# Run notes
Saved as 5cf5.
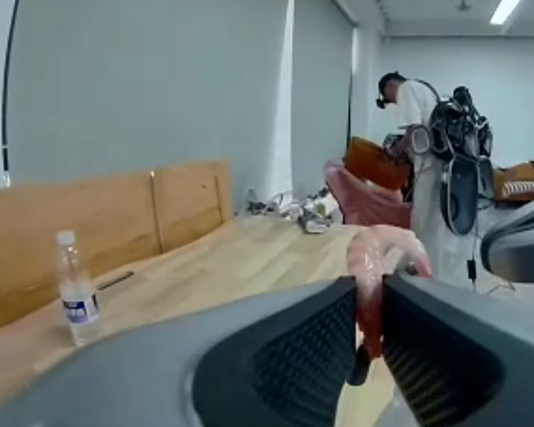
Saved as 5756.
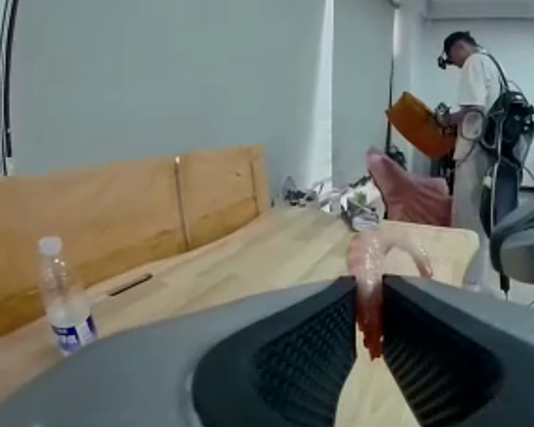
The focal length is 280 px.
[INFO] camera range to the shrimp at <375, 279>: 11 cm.
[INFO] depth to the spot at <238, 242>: 93 cm.
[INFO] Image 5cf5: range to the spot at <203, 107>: 145 cm.
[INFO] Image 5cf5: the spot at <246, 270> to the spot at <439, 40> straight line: 467 cm.
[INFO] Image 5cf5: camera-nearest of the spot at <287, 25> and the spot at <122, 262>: The spot at <122, 262>.
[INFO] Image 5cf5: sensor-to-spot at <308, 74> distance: 238 cm.
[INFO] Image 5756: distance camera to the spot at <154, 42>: 91 cm.
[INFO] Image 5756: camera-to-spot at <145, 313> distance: 61 cm.
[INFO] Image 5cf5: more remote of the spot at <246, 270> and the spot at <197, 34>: The spot at <197, 34>.
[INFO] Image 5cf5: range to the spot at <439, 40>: 334 cm.
